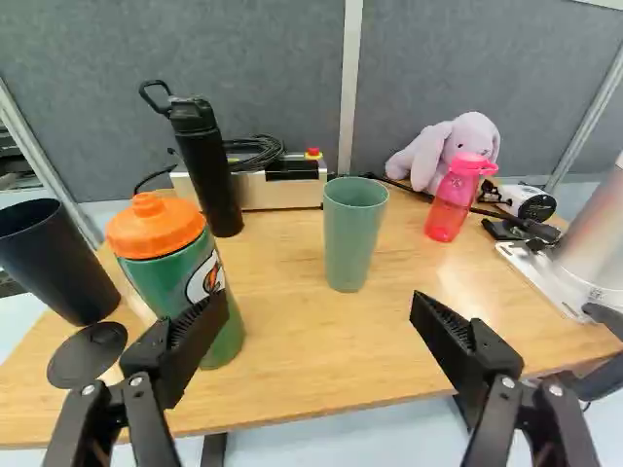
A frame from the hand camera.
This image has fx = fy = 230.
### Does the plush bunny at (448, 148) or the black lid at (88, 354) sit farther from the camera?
The plush bunny.

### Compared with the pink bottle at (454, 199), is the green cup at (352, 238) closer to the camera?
Yes.

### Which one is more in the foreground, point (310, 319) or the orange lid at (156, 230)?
The orange lid at (156, 230).

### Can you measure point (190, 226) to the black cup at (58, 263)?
22.7 centimetres.

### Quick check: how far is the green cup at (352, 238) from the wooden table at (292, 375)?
19.0 centimetres.

